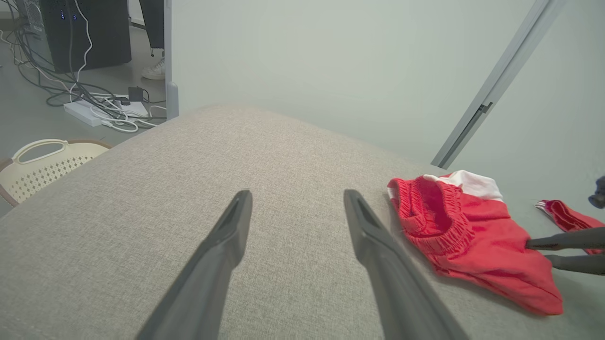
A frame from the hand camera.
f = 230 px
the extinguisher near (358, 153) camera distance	no extinguisher in this image
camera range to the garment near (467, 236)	0.223 m
